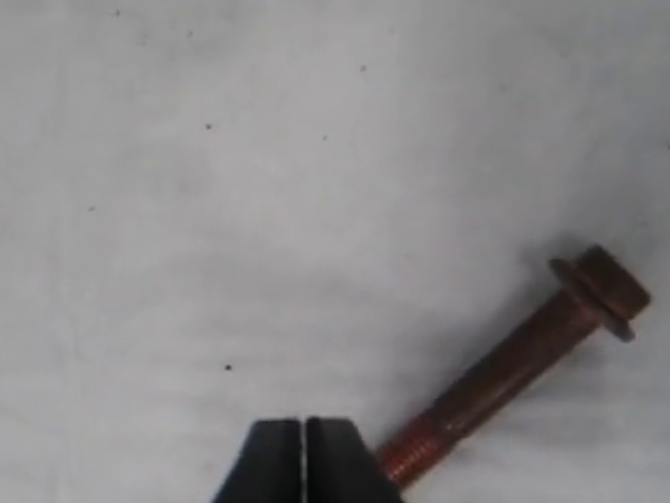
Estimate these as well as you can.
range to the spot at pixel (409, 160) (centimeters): 19
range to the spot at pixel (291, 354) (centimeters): 19
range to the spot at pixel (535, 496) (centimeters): 19
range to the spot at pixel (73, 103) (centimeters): 20
